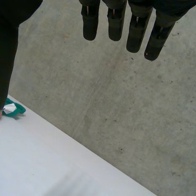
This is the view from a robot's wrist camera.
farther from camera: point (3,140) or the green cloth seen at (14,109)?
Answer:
The green cloth seen at (14,109).
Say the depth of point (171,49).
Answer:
~0.627 metres.
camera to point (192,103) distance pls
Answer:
~0.605 metres.
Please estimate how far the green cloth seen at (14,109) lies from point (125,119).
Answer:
~0.438 metres.
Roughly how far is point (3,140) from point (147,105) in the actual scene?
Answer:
~0.518 metres.
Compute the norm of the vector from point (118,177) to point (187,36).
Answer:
~0.577 metres.
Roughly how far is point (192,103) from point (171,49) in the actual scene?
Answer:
~0.210 metres.
